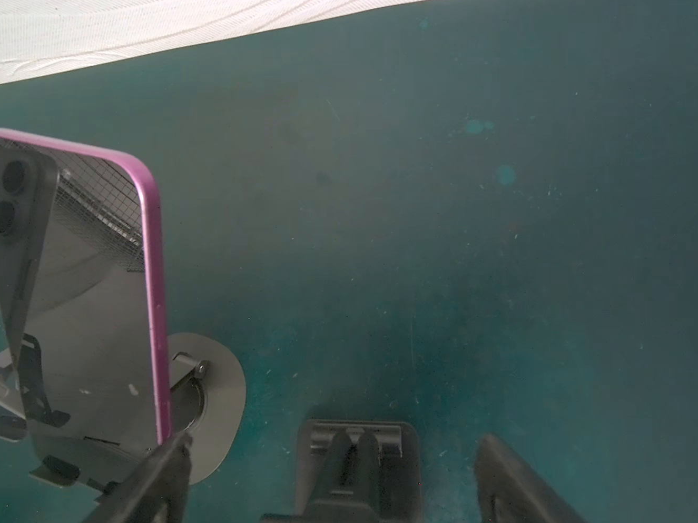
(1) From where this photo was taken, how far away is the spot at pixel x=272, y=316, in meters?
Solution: approximately 0.240 meters
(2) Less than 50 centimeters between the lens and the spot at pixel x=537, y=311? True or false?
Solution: true
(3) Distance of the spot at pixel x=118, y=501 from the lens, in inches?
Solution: approximately 2.7 inches
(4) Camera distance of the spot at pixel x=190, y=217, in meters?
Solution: approximately 0.270 meters
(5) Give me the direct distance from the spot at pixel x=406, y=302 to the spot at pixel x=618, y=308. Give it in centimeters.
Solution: approximately 12.7 centimeters
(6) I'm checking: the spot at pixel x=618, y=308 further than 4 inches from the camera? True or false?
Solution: true
